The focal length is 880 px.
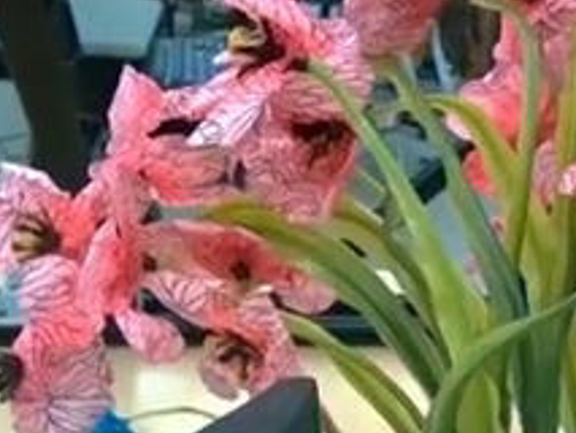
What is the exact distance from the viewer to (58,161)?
0.680m

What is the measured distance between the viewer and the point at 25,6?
22.70 inches

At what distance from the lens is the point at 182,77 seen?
1427 mm

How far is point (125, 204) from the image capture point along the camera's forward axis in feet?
0.491

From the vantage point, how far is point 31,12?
0.581 metres

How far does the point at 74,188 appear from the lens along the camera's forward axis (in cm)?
69.7
